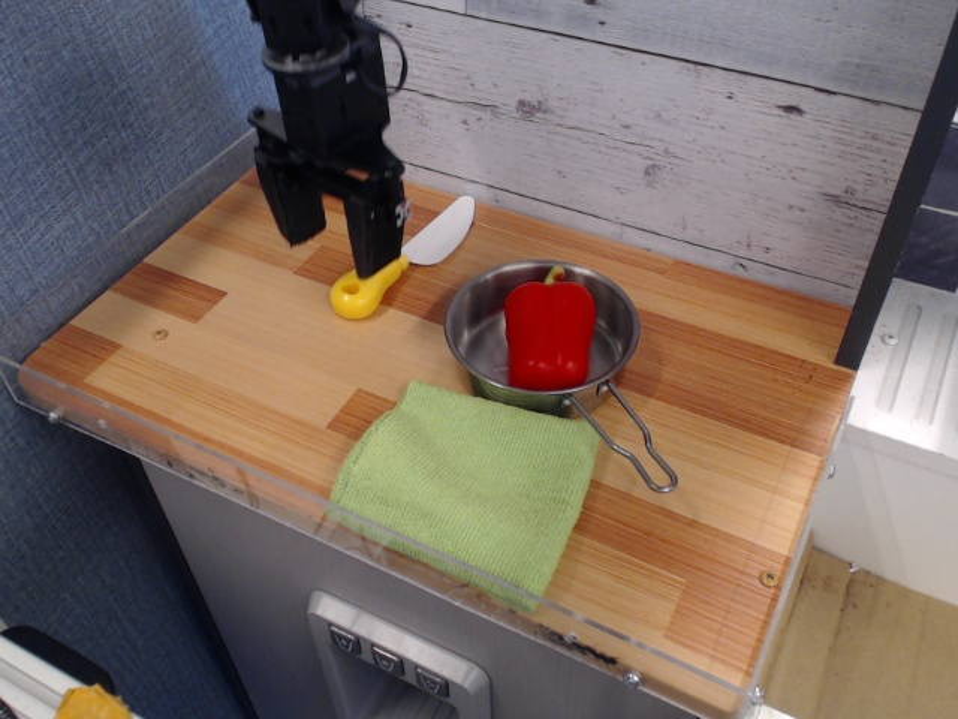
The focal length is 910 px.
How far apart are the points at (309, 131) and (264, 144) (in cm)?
5.7
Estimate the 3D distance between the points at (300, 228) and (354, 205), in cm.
7.2
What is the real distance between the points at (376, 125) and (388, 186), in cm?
4.2
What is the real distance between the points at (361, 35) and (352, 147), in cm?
5.1
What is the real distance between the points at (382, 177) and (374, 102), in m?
0.04
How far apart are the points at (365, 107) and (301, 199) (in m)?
0.07
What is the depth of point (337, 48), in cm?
40.5
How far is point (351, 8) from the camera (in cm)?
40.1
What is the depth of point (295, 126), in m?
0.43
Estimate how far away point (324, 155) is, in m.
0.43
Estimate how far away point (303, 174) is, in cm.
45.8
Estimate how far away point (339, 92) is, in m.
0.42
